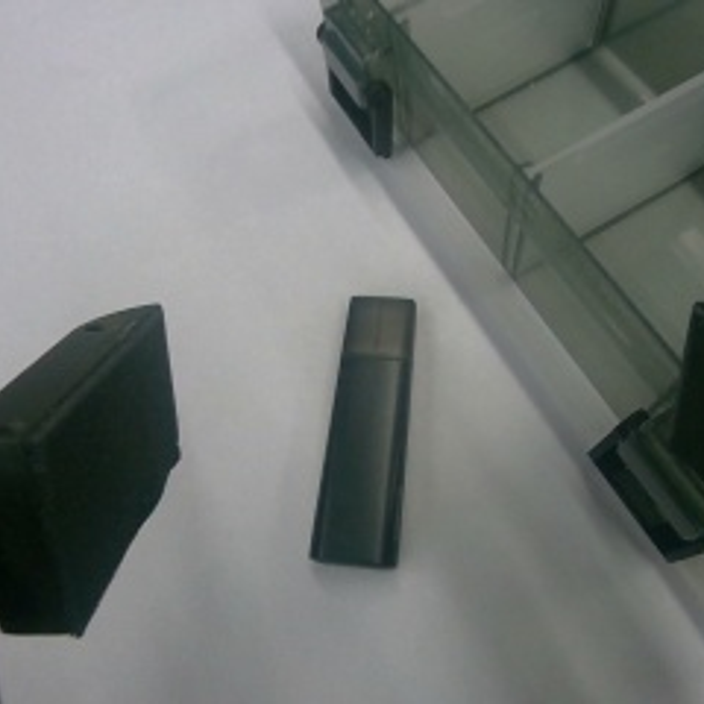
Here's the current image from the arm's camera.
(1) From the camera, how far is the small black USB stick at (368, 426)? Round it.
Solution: I'd say 14 cm.
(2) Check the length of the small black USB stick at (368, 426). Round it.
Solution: About 6 cm.
